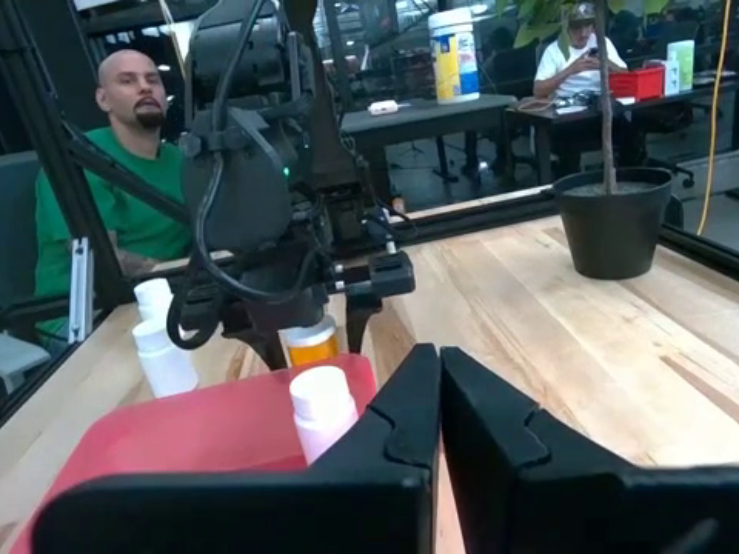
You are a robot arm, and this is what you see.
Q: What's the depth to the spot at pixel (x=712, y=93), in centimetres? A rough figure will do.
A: approx. 262 cm
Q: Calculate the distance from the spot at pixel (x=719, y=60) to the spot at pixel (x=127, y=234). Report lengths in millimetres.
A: approx. 3093 mm
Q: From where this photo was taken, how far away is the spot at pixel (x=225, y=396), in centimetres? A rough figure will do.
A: approx. 35 cm
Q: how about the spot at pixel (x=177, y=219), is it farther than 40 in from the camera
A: no
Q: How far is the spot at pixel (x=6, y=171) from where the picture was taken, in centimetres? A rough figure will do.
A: approx. 155 cm
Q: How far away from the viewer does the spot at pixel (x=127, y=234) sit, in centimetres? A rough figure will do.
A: approx. 145 cm
